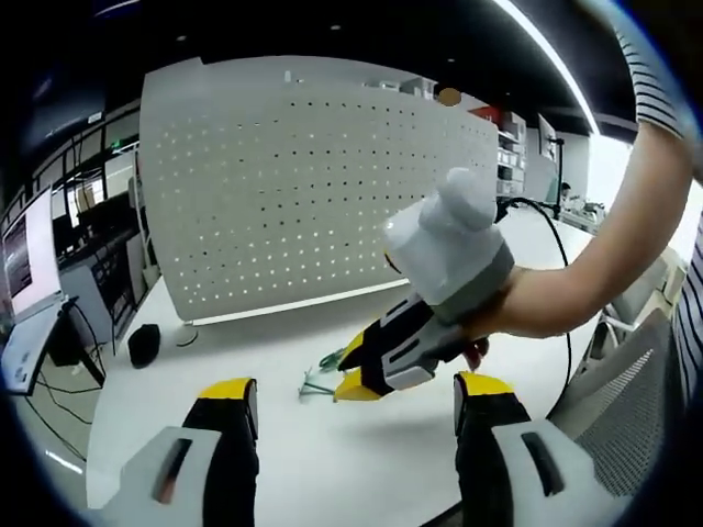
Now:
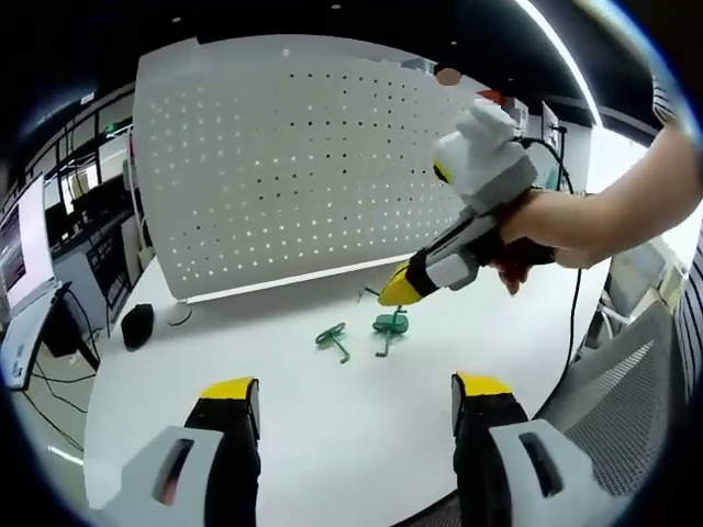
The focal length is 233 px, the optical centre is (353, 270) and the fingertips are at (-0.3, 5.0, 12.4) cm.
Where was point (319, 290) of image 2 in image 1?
[321, 315]
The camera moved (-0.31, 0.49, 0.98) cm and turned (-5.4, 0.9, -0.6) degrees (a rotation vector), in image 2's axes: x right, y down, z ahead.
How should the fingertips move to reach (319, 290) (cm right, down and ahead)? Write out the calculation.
Same point in image 1: (321, 315)
Lens distortion: small
Without the rotation = (321, 315) rotated by (5.4, -0.9, 0.6) degrees = (317, 292)
Disparity in x = 317 - 319 = -2 px, too small to triangulate
Depth ~ 37.8 cm
Right of the camera ~ -5.7 cm
Down from the camera ~ 3.2 cm
Offset = (right, down, depth) - fingertips = (-5.7, 3.2, 37.8) - (-0.3, 5.0, 12.4) = (-5.4, -1.8, 25.4) cm
If I closed now, would that point be between the fingertips? no
